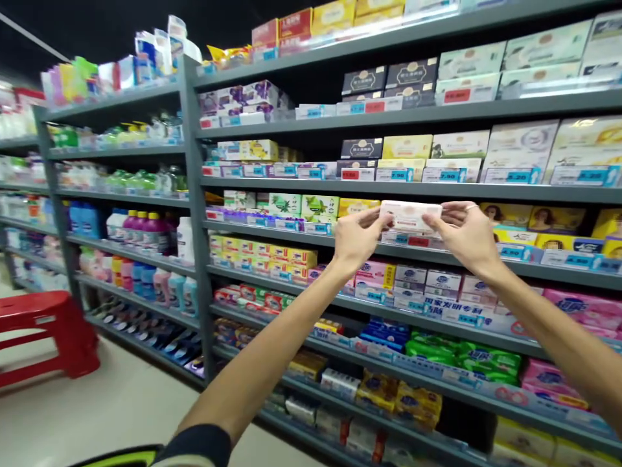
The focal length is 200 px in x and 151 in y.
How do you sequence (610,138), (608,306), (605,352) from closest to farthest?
(605,352)
(610,138)
(608,306)

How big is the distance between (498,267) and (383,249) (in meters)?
0.219

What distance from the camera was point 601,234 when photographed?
0.682 feet

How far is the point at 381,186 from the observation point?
41.1cm

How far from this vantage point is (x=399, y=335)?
0.498 meters

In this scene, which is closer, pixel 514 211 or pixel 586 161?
pixel 586 161

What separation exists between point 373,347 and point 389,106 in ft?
2.373

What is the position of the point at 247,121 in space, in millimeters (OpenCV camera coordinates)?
(-149, -384, 603)

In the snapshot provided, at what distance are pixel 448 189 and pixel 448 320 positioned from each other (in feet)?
1.207

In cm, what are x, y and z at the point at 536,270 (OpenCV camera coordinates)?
(39.7, 9.0, 25.9)

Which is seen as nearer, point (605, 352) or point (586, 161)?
point (605, 352)

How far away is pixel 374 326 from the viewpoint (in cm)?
53.3

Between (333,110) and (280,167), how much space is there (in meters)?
0.212

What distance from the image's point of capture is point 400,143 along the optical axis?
374 millimetres

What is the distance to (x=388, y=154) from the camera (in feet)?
1.292

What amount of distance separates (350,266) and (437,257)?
7.53 inches

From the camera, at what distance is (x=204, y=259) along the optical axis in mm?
835

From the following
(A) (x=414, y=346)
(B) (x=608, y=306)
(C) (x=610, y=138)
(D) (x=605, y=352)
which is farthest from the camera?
(A) (x=414, y=346)

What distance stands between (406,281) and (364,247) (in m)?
0.224

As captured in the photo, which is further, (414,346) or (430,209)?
(414,346)

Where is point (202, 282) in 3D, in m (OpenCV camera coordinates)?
(-0.345, 0.222, 0.853)

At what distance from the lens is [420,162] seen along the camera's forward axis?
0.352 m

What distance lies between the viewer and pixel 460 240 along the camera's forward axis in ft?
0.756
